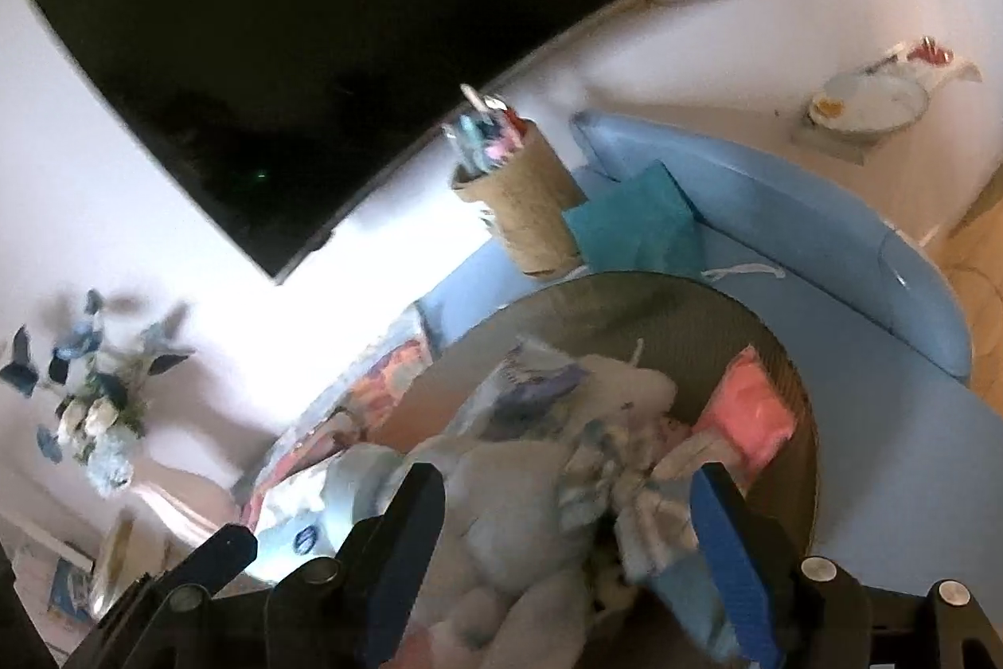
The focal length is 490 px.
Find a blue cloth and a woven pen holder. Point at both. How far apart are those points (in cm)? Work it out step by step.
Blue cloth: at (639, 225), depth ≈ 41.8 cm
Woven pen holder: at (528, 193), depth ≈ 42.7 cm
Offset across the image ≈ 10.2 cm
Depth offset = 42.7 - 41.8 = 0.9 cm
Distance = √(offset across the image² + depth offset²) = √(10.2² + 0.9²) = 10.2 cm
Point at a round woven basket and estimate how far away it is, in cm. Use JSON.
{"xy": [595, 308], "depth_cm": 33.3}
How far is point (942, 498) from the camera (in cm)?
18.0
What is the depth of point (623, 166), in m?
0.49
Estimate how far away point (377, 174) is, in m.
0.44
